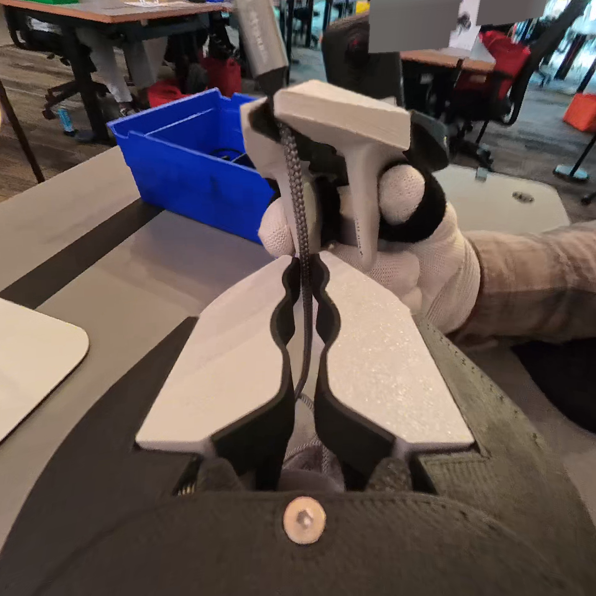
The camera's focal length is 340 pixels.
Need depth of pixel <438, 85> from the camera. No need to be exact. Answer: around 1.97 m
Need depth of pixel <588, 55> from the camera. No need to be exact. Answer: around 4.60 m
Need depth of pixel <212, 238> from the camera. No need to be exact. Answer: around 0.42 m
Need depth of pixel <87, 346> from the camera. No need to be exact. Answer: around 0.30 m
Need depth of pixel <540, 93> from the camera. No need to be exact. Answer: around 4.44 m
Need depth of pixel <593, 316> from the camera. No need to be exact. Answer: around 0.28 m
